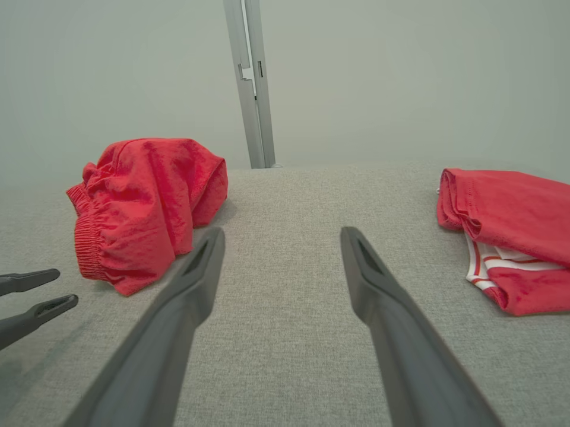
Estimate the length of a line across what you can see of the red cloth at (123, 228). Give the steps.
Actual size ≈ 15.6 cm
Endpoints: (90, 278), (183, 139)
Size in the image = √((183 − 90)² + (278 − 139)²) = 167 px
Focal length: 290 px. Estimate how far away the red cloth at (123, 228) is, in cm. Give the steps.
Distance from the camera = focal length × actual size / size in the image = 290 × 15.6 / 167 = 27.1 cm
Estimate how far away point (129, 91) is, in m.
0.76
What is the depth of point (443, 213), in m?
0.31
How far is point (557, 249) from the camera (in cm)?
22.3
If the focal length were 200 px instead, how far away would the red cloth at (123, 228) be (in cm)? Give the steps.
Distance from the camera = focal length × actual size / size in the image = 200 × 15.6 / 167 = 18.7 cm
